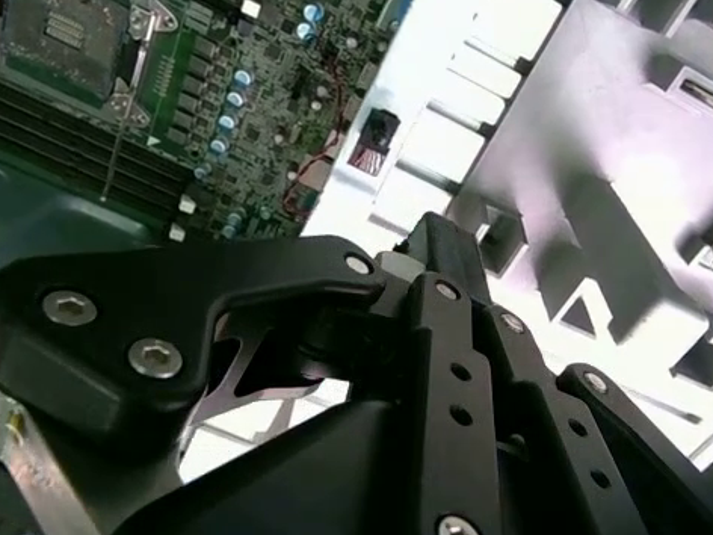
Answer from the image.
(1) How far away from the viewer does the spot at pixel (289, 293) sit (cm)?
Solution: Approximately 10 cm.
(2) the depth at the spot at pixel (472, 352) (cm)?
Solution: Roughly 10 cm.
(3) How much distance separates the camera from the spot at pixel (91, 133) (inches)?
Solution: Roughly 14 in.
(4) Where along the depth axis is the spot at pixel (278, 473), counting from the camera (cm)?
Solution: 7 cm.
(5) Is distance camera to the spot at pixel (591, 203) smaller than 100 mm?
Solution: no
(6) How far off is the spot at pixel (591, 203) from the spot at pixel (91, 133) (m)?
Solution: Around 0.28 m, point to point.
